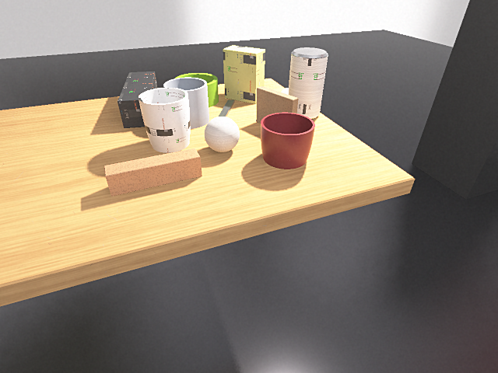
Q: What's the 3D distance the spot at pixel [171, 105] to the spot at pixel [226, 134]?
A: 92 mm.
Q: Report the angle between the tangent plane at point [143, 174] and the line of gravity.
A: 0°.
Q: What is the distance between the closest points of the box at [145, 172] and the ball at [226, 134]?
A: 36 mm.
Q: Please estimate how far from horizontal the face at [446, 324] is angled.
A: 0°.
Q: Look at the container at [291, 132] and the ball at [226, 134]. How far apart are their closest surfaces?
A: 36 mm.
